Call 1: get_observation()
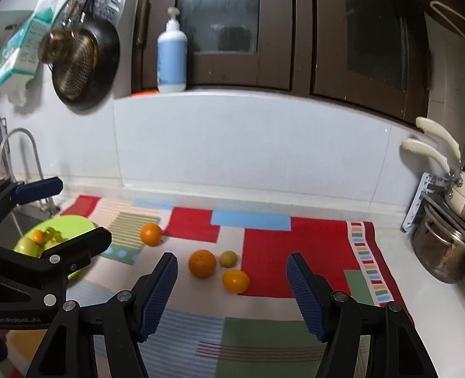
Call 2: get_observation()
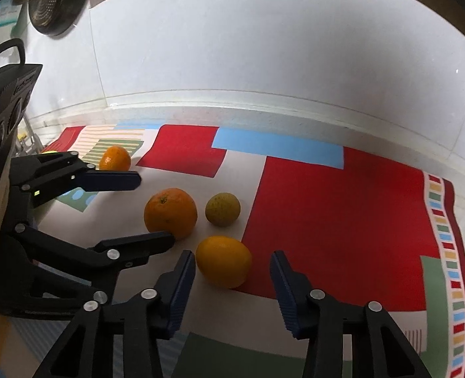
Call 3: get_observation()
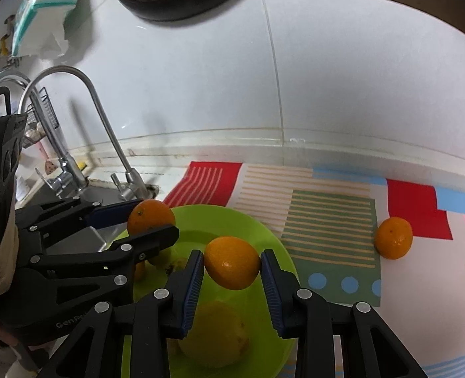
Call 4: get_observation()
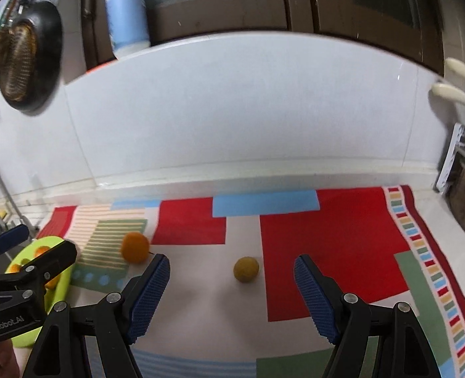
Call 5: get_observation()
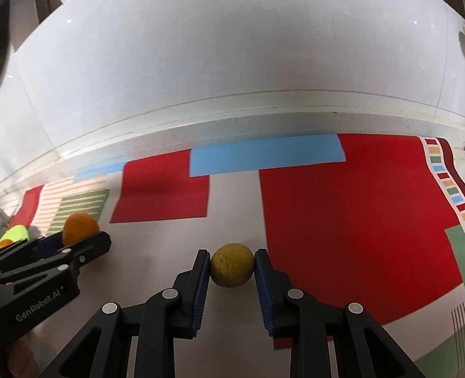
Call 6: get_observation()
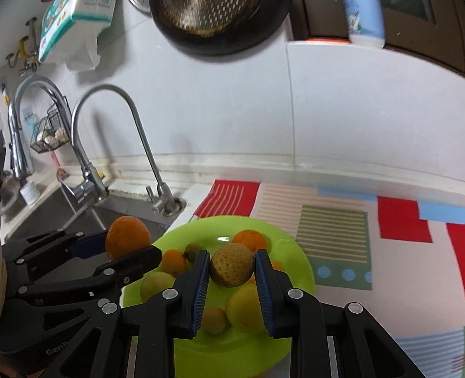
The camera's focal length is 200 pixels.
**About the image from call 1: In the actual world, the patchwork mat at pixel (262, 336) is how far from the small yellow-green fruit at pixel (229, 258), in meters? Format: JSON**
{"result_m": 0.128}

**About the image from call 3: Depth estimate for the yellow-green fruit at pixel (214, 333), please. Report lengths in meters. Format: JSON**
{"result_m": 0.098}

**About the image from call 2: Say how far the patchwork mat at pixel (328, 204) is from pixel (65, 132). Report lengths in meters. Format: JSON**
{"result_m": 0.499}

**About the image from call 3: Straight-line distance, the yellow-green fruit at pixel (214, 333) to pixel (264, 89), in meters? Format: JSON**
{"result_m": 0.258}

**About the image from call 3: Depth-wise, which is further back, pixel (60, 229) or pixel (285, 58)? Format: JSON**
{"result": "pixel (285, 58)"}

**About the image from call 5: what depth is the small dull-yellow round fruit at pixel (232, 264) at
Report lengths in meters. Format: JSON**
{"result_m": 0.102}

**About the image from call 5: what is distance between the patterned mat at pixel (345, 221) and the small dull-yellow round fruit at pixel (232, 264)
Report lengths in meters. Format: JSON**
{"result_m": 0.097}

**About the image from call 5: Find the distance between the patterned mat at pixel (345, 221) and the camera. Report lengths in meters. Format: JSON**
{"result_m": 0.140}

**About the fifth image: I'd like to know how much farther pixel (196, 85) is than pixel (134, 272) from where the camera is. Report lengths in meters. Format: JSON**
{"result_m": 0.051}

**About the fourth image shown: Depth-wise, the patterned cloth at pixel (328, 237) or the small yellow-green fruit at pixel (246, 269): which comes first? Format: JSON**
{"result": "small yellow-green fruit"}

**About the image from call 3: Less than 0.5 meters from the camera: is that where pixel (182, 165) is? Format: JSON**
{"result": true}

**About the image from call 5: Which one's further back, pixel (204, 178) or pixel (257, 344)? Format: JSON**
{"result": "pixel (204, 178)"}

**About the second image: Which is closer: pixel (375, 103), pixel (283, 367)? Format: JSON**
{"result": "pixel (283, 367)"}

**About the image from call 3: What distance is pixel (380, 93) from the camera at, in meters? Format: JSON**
{"result_m": 0.175}

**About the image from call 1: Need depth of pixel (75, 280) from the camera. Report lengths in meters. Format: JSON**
{"result_m": 0.230}

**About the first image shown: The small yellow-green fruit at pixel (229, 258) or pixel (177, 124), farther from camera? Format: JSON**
{"result": "pixel (177, 124)"}

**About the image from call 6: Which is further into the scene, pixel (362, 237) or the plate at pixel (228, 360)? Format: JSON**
{"result": "pixel (362, 237)"}

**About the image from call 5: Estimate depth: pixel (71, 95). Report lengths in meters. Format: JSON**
{"result_m": 0.175}

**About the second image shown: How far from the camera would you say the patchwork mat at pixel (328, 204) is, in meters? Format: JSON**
{"result_m": 0.174}

